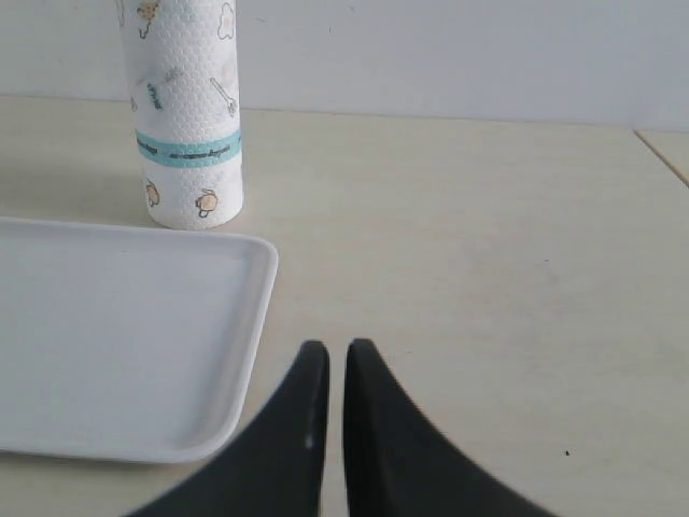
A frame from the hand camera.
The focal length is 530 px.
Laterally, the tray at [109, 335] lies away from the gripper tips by 14.9 centimetres to the left.
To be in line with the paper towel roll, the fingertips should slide 11.2 centimetres to the left.
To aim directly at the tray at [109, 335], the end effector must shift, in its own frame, down.
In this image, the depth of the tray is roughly 34.7 centimetres.
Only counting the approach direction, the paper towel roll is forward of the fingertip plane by 29.8 centimetres.
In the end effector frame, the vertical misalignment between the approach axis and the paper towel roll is 1.6 centimetres up.
